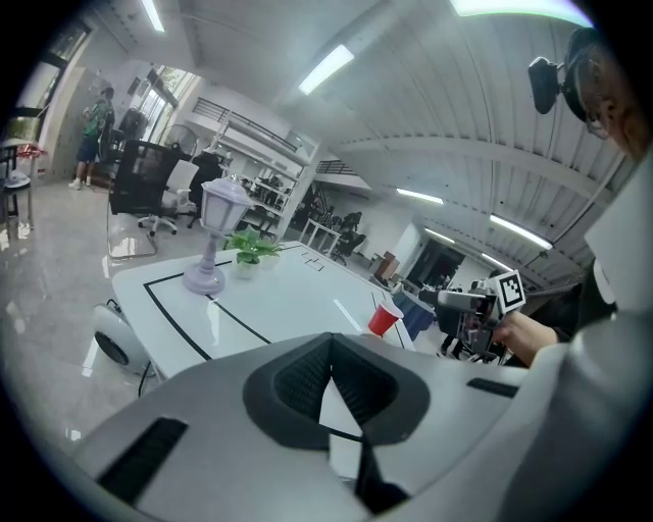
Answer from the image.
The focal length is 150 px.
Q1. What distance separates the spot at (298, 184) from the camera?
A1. 3.41 m.

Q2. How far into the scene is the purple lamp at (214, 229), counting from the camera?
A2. 0.19 m.

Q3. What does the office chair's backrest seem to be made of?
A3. Black mesh

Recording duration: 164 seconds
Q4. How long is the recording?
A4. 164 seconds

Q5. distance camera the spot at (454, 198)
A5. 2.78 m.

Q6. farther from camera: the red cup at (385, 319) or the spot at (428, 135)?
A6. The spot at (428, 135).

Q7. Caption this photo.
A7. A fisheye view of a white table holding a lamp, a plant and a cup in a bright workspace.

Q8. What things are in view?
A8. A white table with a lantern-style lamp, a potted plant and a red cup, plus office chairs, shelves, ceiling lights and people.

